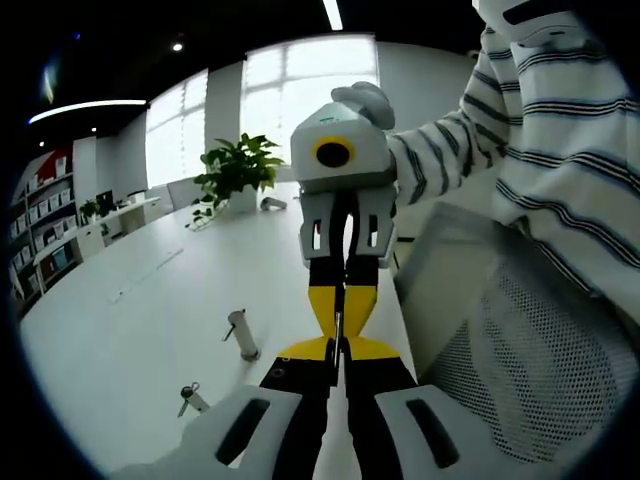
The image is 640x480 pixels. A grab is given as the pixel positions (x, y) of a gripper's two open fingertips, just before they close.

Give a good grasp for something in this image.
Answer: [[217, 338], [270, 334]]

